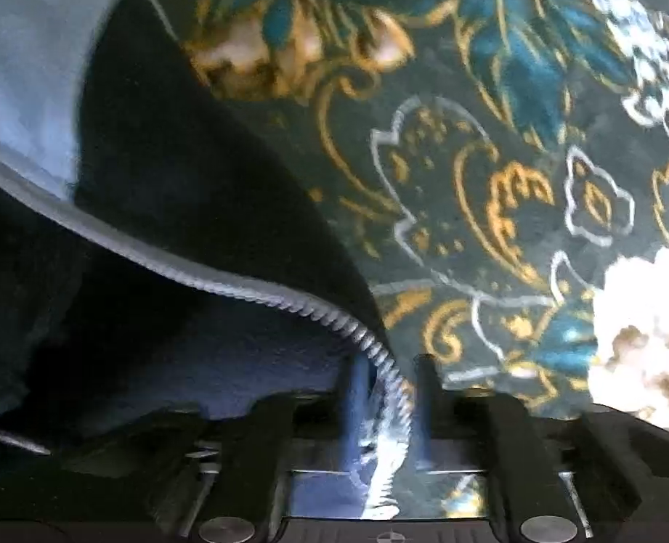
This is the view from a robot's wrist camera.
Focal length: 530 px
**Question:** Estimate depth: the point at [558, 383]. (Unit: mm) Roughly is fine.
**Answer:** 242

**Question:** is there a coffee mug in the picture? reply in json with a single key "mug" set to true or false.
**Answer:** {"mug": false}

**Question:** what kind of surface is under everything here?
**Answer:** it's a dark greenish fabric printed with flowers, leaves and swirls.

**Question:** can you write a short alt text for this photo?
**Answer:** a wrist camera view of a gripper over dark fabric with a zipper, next to a flowery patterned cloth.

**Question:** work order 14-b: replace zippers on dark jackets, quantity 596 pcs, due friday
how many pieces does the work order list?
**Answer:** the work order lists 596 pcs.

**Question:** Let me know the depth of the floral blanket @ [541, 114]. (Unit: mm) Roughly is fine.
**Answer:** 256

